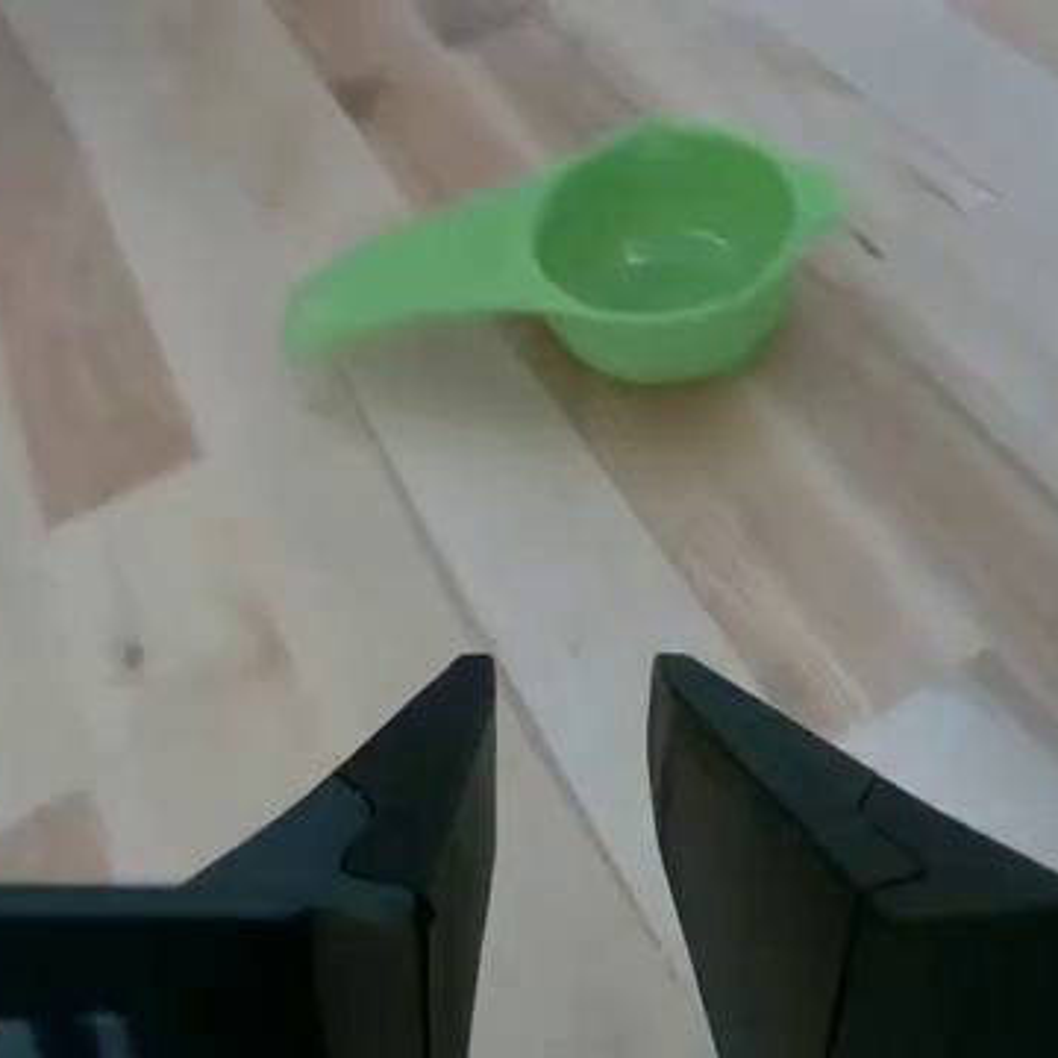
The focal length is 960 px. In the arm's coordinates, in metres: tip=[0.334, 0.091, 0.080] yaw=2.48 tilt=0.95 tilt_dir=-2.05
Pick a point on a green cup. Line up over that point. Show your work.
Green cup: pixel (639, 245)
Going straight down, the gripper lands at: (660, 879)
Gap right in the image ~ 0.010 m, ignoring height (the point only appears left of the landing spot because of the viewpoint)
Gap up in the image ~ 0.160 m
Image right, in the arm's axes = (cos(yaw), sin(yaw)) = (cos(2.48), sin(2.48)) = (-0.789, 0.614)
Image up, in the arm's axes = (-sin(yaw), cos(yaw)) = (-0.614, -0.789)
Move = gap right * image right + gap up * image up = 0.010 * (-0.789, 0.614) + 0.160 * (-0.614, -0.789) = (-0.106, -0.120) m
Goal = tip + move = (0.334, 0.091) + (-0.106, -0.120) = (0.228, -0.029) m
Distance to move = sqrt((-0.106)**2 + (-0.120)**2) = 0.160 m
Already lined up (within 0.02 m)? 0.160 >= 0.02, so no
